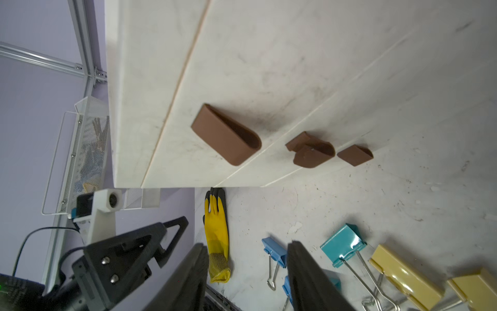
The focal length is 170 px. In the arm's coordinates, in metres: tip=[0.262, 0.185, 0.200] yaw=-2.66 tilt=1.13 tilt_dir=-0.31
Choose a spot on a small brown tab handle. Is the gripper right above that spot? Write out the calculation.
Small brown tab handle: at (314, 150)
Going straight down, the gripper lands at: (384, 224)
Gap right in the picture ≈ 0.006 m, ignoring height (the point only appears left of the landing spot because of the viewpoint)
Gap up in the picture ≈ 0.060 m
Picture right, in the arm's axes = (cos(yaw), sin(yaw)) = (cos(-2.66), sin(-2.66)) = (-0.886, -0.463)
Picture up, in the arm's axes = (-sin(yaw), cos(yaw)) = (0.463, -0.886)
Move = gap right × picture right + gap up × picture up = 0.006 × (-0.886, -0.463) + 0.060 × (0.463, -0.886) = (0.022, -0.056) m
Goal = tip + move = (0.262, 0.185) + (0.022, -0.056) = (0.284, 0.129) m
Length of the move = √(0.022² + (-0.056)²) = 0.060 m
Lined up (within 0.02 m)? 0.060 ≥ 0.02, so no
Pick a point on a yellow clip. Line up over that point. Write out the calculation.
Yellow clip: at (422, 292)
Going straight down, the gripper lands at: (384, 224)
Gap right in the picture ≈ 0.025 m
Gap up in the picture ≈ -0.050 m
Picture right, in the arm's axes = (cos(yaw), sin(yaw)) = (cos(-2.66), sin(-2.66)) = (-0.886, -0.463)
Picture up, in the arm's axes = (-sin(yaw), cos(yaw)) = (0.463, -0.886)
Move = gap right × picture right + gap up × picture up = 0.025 × (-0.886, -0.463) + (-0.050) × (0.463, -0.886) = (-0.045, 0.033) m
Goal = tip + move = (0.262, 0.185) + (-0.045, 0.033) = (0.217, 0.218) m
Length of the move = √((-0.045)² + 0.033²) = 0.056 m
Lined up to begin with (within 0.02 m)? 0.056 ≥ 0.02, so no
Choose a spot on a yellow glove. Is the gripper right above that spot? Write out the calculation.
Yellow glove: at (214, 218)
Going straight down, the gripper lands at: (384, 224)
Gap right in the picture ≈ -0.402 m
Gap up in the picture ≈ -0.029 m, ignoring height (the point only appears above the landing spot because of the viewpoint)
Picture right, in the arm's axes = (cos(yaw), sin(yaw)) = (cos(-2.66), sin(-2.66)) = (-0.886, -0.463)
Picture up, in the arm's axes = (-sin(yaw), cos(yaw)) = (0.463, -0.886)
Move = gap right × picture right + gap up × picture up = -0.402 × (-0.886, -0.463) + (-0.029) × (0.463, -0.886) = (0.343, 0.212) m
Goal = tip + move = (0.262, 0.185) + (0.343, 0.212) = (0.605, 0.397) m
Length of the move = √(0.343² + 0.212²) = 0.403 m
Lined up (within 0.02 m)? 0.403 ≥ 0.02, so no
